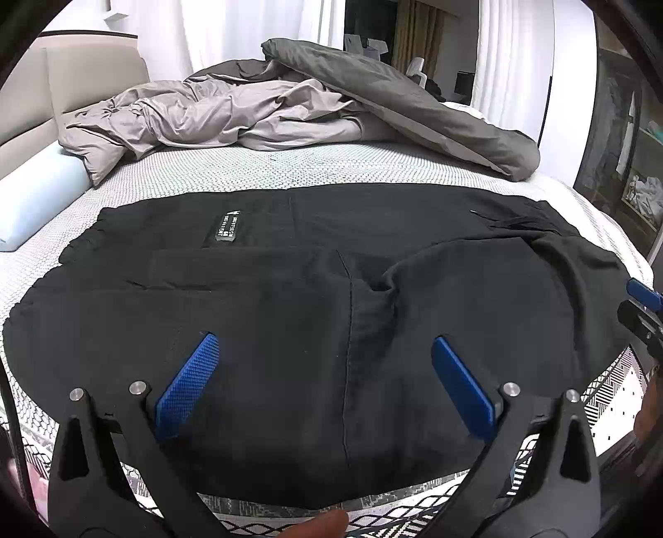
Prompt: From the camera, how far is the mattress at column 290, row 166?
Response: 54.3 cm.

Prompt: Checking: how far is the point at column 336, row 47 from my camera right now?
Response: 132.1 cm.

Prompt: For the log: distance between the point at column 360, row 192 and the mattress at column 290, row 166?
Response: 22.3 cm.

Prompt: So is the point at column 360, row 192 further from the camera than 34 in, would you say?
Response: No.

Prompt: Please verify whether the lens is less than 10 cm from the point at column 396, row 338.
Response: No.

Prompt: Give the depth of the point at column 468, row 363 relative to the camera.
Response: 8.0 cm.

